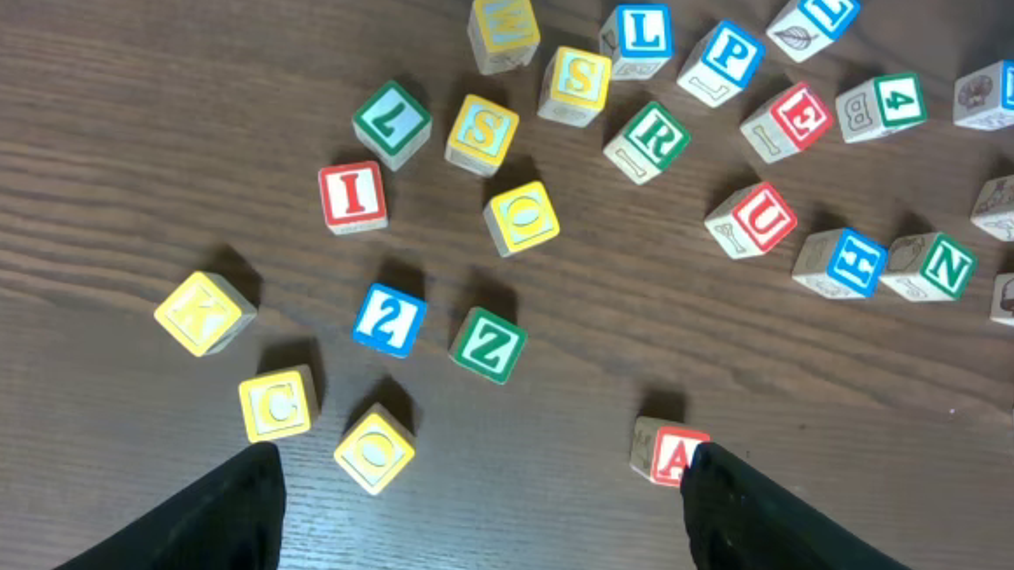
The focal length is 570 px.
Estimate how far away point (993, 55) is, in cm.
36.8
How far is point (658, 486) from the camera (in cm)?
32.4
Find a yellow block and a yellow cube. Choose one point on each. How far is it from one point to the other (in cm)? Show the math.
Yellow block: at (278, 392), depth ≈ 27.2 cm
Yellow cube: at (376, 448), depth ≈ 27.7 cm
Difference across the image ≈ 5.4 cm
Depth difference = 27.7 - 27.2 = 0.5 cm
Total distance = sqrt(difference across the image^2 + depth difference^2) = sqrt(5.4^2 + 0.5^2) = 5.4 cm
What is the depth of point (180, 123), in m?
0.304
